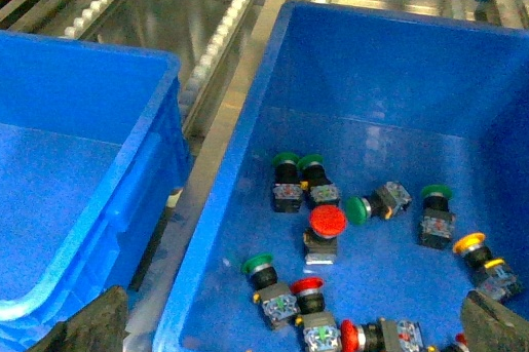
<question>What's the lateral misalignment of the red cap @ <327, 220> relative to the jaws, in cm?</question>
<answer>7.1 cm right.</answer>
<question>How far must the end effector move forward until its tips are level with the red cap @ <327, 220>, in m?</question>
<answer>0.308 m.</answer>
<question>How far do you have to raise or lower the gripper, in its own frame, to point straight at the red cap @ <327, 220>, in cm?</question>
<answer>16.3 cm down.</answer>
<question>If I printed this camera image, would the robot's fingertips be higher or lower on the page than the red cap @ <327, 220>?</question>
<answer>Lower.</answer>
